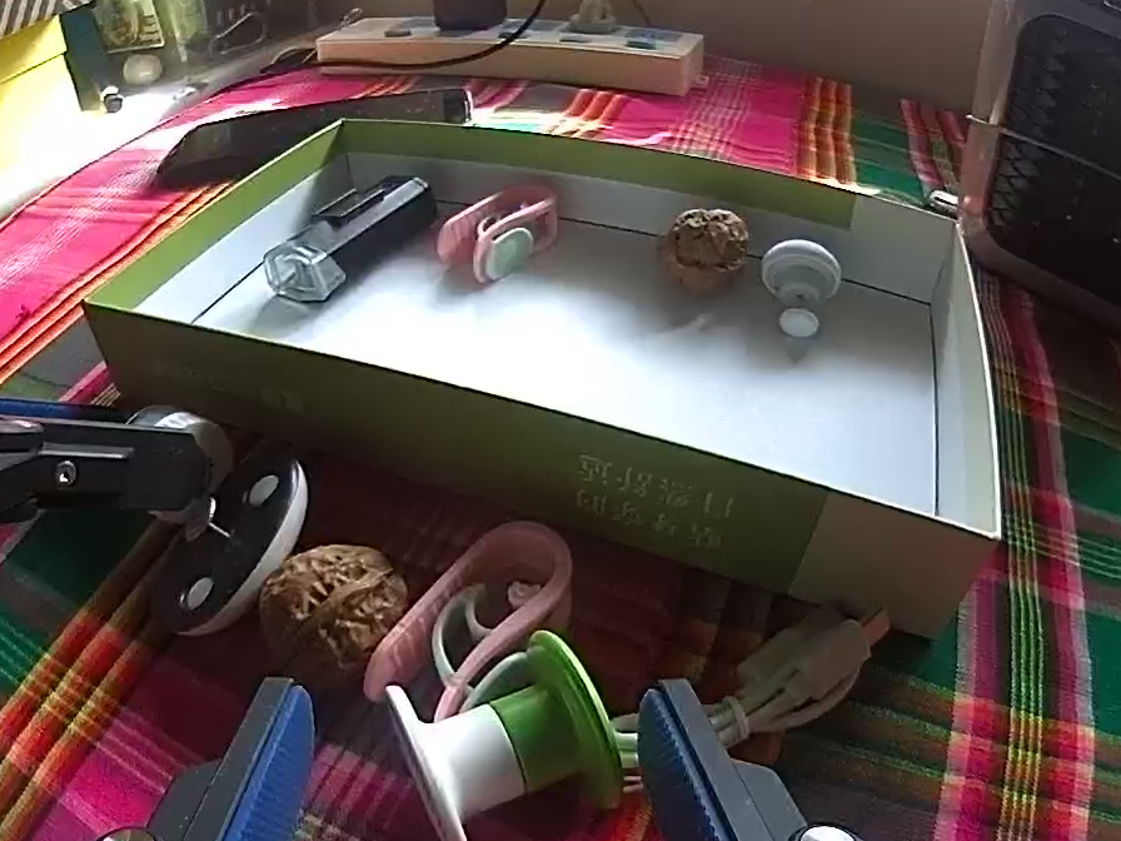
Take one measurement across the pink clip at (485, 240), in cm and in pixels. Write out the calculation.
Real span ≈ 4.4 cm
Opposite edges: (443, 262), (556, 205)
Apparent span = sqrt((556 - 443)^2 + (262 - 205)^2) = 127 px
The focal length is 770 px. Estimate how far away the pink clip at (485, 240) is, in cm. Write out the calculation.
Depth = focal length * real span / apparent span = 770 * 4.4 / 127 = 26.7 cm
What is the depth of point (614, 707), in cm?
14.7
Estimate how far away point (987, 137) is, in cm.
21.6
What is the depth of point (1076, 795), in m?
0.12
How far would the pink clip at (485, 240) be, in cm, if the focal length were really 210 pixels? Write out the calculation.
Depth = focal length * real span / apparent span = 210 * 4.4 / 127 = 7.3 cm
